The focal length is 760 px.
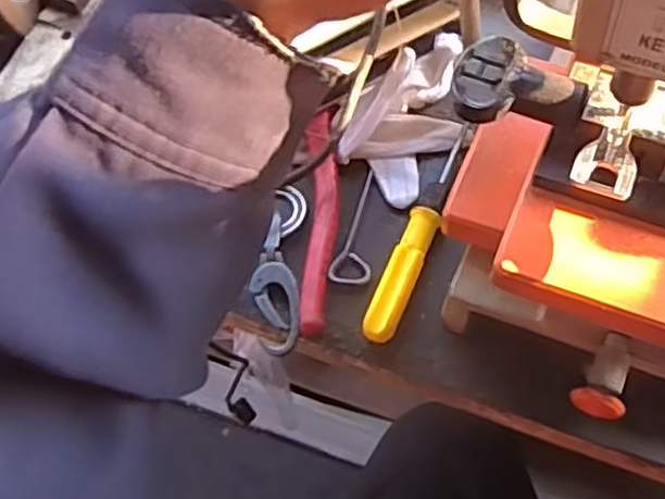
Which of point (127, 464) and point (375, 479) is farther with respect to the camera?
point (375, 479)

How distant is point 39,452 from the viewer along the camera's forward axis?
0.766 feet

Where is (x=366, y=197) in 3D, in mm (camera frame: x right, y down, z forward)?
(19, -27, 395)

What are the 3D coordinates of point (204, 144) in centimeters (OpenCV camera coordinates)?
(-3.4, -2.9, 21.4)

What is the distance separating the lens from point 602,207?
0.968 ft

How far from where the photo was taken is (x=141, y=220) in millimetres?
215

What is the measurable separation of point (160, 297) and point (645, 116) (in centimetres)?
18.5

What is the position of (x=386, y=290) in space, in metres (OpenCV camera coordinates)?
(0.026, 0.020, 0.362)

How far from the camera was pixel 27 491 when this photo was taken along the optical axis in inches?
9.12

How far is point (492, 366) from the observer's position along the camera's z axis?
35.3cm

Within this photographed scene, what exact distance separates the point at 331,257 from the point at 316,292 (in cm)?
2.2

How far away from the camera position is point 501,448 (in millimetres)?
639

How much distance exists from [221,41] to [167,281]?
2.73 inches

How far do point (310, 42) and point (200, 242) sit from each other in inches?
6.20

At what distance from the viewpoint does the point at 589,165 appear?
26.7 centimetres

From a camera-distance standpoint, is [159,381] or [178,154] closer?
[178,154]

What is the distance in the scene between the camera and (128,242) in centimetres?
21.4

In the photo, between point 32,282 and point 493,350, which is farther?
point 493,350

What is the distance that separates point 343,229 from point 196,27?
19.8cm

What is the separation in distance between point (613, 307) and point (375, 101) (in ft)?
0.55

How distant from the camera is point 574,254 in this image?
0.29 meters

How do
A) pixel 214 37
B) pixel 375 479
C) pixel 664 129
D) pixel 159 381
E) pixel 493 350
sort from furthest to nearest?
pixel 375 479, pixel 493 350, pixel 664 129, pixel 159 381, pixel 214 37

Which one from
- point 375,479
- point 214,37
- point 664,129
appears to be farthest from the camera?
point 375,479
